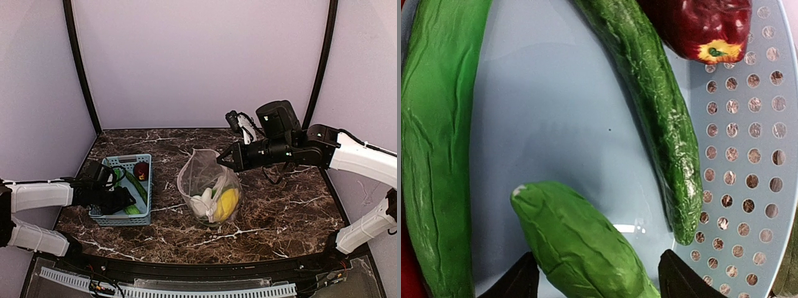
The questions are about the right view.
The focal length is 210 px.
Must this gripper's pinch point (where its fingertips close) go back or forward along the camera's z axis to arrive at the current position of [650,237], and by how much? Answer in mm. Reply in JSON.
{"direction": "forward", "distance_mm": 38}

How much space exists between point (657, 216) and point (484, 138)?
0.111 m

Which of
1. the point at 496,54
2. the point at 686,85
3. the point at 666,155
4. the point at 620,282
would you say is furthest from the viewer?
the point at 686,85

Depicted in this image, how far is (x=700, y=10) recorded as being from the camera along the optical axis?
0.232 feet

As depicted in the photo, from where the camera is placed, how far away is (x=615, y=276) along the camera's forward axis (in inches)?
2.54

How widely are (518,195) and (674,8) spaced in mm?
101

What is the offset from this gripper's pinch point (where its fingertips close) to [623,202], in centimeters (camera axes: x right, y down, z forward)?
(1.4, -2.3, 2.7)

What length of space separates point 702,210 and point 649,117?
0.074 metres

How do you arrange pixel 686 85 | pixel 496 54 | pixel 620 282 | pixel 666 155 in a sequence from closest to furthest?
pixel 620 282 → pixel 496 54 → pixel 666 155 → pixel 686 85

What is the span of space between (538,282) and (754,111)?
0.493ft

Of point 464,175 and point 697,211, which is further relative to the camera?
point 697,211

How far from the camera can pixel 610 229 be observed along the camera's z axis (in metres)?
0.075

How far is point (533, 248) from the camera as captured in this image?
0.071 metres

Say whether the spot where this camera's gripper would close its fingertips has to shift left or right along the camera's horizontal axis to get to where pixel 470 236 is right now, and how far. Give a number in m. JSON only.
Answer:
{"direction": "left", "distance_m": 0.055}

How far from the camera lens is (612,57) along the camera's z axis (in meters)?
0.111

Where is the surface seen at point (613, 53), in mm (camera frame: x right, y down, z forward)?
(10, -49, 101)

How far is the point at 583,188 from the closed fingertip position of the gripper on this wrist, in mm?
39

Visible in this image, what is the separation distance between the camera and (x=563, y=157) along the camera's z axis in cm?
10.4

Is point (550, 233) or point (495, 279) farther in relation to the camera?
point (495, 279)

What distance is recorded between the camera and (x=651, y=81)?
95mm

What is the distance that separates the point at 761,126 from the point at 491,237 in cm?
15.3

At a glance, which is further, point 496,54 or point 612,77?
point 612,77

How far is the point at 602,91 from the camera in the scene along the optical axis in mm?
110

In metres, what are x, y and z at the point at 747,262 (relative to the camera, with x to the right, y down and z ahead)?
(0.090, 0.066, 0.090)

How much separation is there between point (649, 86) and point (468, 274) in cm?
11.9

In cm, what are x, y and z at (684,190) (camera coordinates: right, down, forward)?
(5.0, 2.2, 10.9)

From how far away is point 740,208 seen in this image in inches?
3.97
